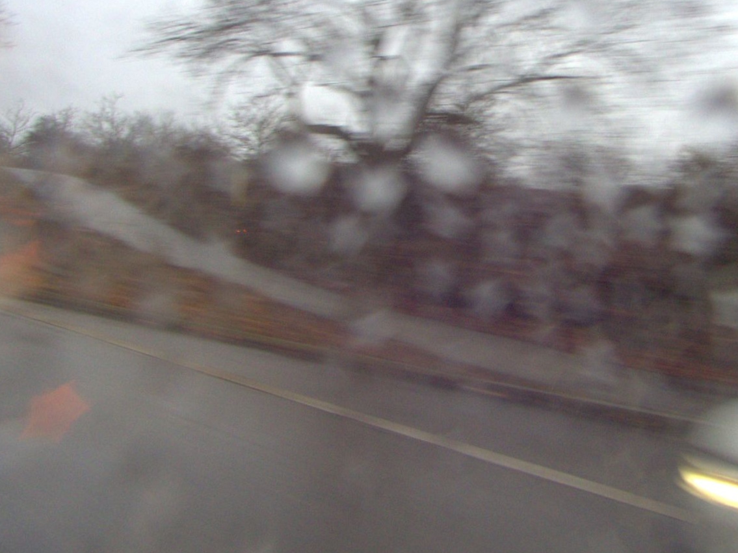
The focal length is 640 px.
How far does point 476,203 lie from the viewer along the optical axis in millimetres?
16421

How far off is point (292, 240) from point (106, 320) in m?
5.42

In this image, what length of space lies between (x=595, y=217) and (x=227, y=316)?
7213 mm

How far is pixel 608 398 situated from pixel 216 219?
39.7 feet

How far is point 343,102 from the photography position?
605 inches

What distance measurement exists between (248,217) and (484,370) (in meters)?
9.91

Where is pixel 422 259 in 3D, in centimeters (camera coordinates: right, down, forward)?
(113, -34, 1349)

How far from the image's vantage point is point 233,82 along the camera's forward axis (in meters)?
17.6

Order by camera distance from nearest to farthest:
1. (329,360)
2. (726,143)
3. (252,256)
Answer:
(329,360), (726,143), (252,256)

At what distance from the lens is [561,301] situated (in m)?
11.3

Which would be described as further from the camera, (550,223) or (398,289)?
(550,223)

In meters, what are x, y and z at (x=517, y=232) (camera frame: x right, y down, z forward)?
(3.50, -1.00, 14.82)

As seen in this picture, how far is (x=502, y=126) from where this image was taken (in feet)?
48.3

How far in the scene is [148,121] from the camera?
34.9 metres

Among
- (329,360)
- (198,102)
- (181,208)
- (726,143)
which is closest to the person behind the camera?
(329,360)

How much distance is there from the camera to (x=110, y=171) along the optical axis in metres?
25.6

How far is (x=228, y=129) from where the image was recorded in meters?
55.1

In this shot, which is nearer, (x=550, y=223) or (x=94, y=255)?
(x=94, y=255)

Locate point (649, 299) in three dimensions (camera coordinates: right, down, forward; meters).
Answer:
(4.96, 0.40, 10.85)

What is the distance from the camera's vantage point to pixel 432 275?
12861 millimetres

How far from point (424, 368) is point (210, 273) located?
507 cm

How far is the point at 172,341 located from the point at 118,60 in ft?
23.8

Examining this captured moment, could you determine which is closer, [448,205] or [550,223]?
[550,223]
